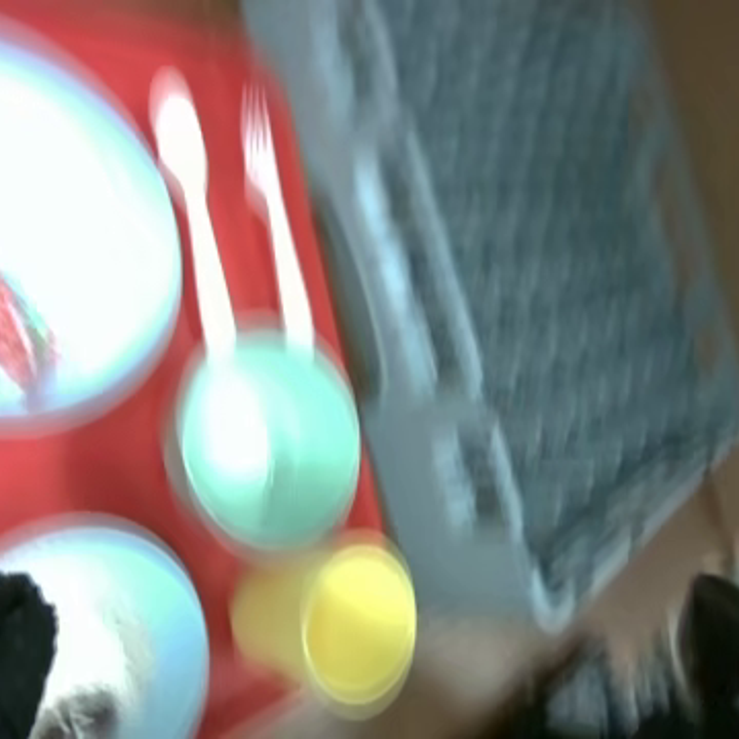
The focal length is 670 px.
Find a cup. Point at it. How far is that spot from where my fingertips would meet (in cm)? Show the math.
Where the fingertips would meet: at (360, 607), depth ≈ 9.5 cm
Cup: at (321, 612), depth ≈ 35.1 cm
Ahead = object depth - fingertip depth = 35.1 - 9.5 = 25.6 cm
Right of the fingertips ≈ -2.3 cm
Down from the fingertips ≈ 9.3 cm
Total distance = sqrt(ahead^2 + right^2 + down^2) = sqrt(25.6^2 + (-2.3)^2 + 9.3^2) = 27.3 cm
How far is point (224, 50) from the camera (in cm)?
42.9
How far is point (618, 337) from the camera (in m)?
0.694
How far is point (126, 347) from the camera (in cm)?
34.6
